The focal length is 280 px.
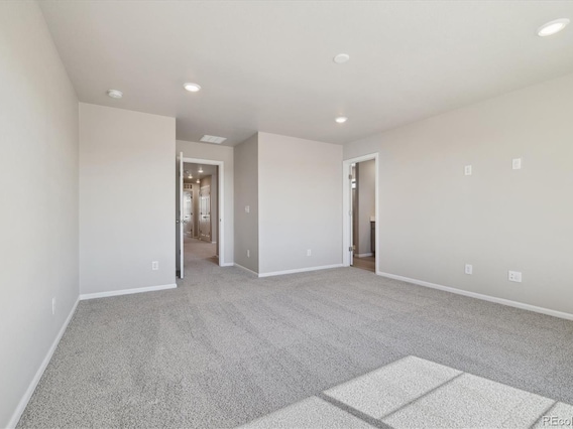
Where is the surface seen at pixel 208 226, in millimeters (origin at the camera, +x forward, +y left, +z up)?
(10087, 2854, -422)

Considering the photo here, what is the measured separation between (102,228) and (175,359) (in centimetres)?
230

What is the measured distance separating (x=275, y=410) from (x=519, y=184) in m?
3.42

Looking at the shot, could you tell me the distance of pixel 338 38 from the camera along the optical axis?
2.22 meters

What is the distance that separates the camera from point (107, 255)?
11.7 feet

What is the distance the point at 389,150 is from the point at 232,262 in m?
3.69

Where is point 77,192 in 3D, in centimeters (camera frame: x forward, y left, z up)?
(328, 249, 26)

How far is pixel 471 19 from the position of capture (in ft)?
6.62

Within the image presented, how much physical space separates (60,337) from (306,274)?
11.2 ft

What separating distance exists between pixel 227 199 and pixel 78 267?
9.53 feet

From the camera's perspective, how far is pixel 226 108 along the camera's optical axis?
11.9 feet

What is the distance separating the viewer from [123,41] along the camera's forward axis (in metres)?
2.22

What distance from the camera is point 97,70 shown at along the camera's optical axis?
2.66m

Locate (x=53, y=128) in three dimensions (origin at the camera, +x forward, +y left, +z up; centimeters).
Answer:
(225, 190, 71)

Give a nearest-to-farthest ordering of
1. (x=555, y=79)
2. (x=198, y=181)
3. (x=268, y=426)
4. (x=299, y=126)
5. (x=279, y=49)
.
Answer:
(x=268, y=426) → (x=279, y=49) → (x=555, y=79) → (x=299, y=126) → (x=198, y=181)

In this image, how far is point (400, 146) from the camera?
4.45 meters

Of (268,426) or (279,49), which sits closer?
(268,426)

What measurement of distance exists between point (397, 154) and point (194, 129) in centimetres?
334

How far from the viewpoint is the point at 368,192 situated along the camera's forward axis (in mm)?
6782

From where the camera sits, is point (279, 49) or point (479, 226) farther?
point (479, 226)

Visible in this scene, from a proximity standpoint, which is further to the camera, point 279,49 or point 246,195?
point 246,195

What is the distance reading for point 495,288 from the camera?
3.34 metres

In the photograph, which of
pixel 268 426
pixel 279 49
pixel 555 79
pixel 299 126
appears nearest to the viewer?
pixel 268 426
